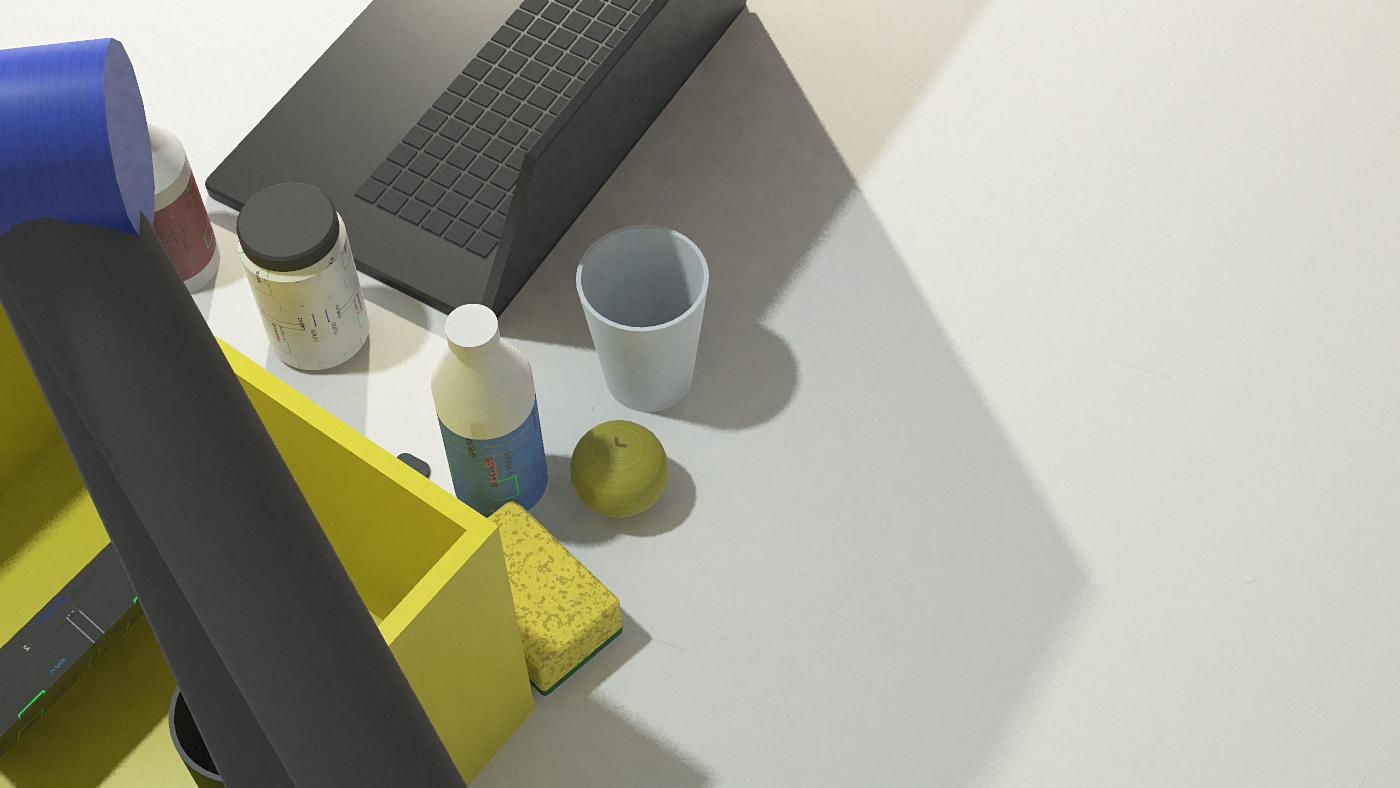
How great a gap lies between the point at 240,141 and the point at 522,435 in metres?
0.403

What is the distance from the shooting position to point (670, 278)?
1285 millimetres

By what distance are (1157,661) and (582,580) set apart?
35.1cm

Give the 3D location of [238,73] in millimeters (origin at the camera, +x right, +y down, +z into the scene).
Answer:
(-343, -238, 1482)

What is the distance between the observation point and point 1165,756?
117.2 cm

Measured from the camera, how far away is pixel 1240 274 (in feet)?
4.478

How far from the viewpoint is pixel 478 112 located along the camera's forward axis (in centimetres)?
143.9

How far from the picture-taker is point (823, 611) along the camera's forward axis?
4.028 feet

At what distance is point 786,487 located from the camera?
1.277 m

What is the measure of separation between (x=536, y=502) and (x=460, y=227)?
232mm

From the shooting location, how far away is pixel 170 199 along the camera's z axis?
1.294m

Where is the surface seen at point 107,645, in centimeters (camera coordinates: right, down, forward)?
(-35.6, 15.1, 119.8)

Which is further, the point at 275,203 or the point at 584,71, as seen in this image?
the point at 584,71

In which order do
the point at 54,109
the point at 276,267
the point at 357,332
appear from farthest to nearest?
1. the point at 357,332
2. the point at 276,267
3. the point at 54,109

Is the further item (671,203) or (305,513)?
(671,203)

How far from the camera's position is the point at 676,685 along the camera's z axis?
1202 millimetres

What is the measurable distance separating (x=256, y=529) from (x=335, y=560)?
0.090 feet
